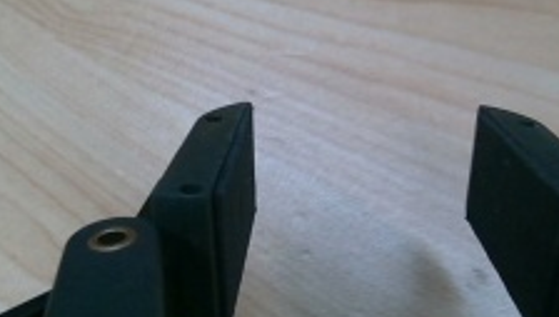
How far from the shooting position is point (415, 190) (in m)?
0.127

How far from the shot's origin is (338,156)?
0.434 ft

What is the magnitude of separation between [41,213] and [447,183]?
95 millimetres

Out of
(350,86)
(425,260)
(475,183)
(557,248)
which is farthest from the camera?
(350,86)

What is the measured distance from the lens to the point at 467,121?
0.447ft

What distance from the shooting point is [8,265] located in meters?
0.123

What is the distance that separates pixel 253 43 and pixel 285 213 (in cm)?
5.3

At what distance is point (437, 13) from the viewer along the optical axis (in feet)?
0.508

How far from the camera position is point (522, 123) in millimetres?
89

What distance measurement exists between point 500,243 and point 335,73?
0.235 ft

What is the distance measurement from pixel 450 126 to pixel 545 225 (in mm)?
66

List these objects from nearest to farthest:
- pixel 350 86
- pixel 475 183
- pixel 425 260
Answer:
pixel 475 183 → pixel 425 260 → pixel 350 86

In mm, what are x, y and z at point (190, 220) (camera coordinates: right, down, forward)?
(-11, 8, 72)

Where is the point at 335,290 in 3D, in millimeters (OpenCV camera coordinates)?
(12, 28, 116)

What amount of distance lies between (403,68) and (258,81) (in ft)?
0.129

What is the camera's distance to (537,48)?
0.147 metres

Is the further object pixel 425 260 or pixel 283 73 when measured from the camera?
pixel 283 73

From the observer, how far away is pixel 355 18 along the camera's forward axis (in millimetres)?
155

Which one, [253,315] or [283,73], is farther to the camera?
[283,73]

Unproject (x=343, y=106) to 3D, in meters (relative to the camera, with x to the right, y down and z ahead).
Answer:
(0.017, -0.014, 0.140)

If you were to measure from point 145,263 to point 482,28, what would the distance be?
0.125 m

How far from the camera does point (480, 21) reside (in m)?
0.153

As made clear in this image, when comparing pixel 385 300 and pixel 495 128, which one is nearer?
pixel 495 128
